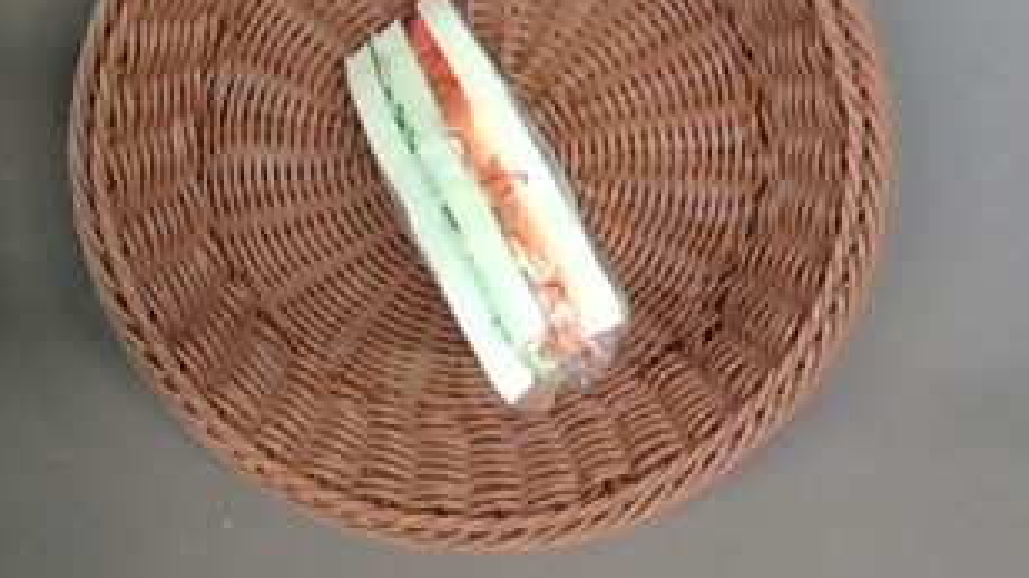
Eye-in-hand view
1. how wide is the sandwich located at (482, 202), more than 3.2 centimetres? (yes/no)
Yes.
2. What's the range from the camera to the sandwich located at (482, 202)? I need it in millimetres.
426 millimetres.
